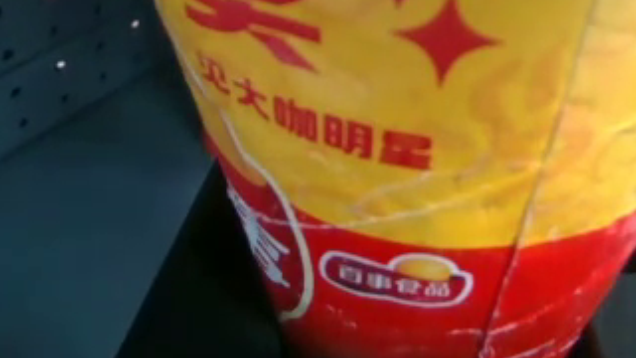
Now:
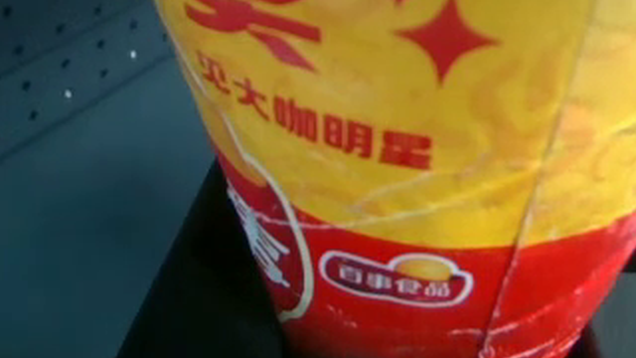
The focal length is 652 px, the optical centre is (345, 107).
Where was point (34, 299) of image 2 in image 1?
[62, 296]
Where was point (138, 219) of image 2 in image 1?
[168, 214]
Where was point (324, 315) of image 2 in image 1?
on the gripper
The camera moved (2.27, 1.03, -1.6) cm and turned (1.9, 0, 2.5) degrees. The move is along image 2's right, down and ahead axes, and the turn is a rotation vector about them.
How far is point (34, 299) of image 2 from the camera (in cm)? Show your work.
In image 1: (62, 296)
Lens distortion: small
Without the rotation = (62, 296) rotated by (-1.9, 0, -2.5) degrees = (68, 332)
Disparity in x = 68 - 34 = 34 px
Pixels from centre = 68 - 345 = -277 px
Depth = (focal length * move right - pixels from centre * move ahead) / disparity = (652 * 2.27 - (-277) * (-1.6)) / 34 = (1480.04 - 443.2) / 34 = 1036.84 / 34 = 30.5 cm
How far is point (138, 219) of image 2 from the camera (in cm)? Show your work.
In image 1: (168, 214)
Lens distortion: small
Without the rotation = (168, 214) rotated by (-1.9, 0, -2.5) degrees = (172, 244)
Disparity in x = 172 - 138 = 34 px
Pixels from centre = 172 - 345 = -173 px
Depth = (focal length * move right - pixels from centre * move ahead) / disparity = (652 * 2.27 - (-173) * (-1.6)) / 34 = (1480.04 - 276.8) / 34 = 1203.24 / 34 = 35.4 cm
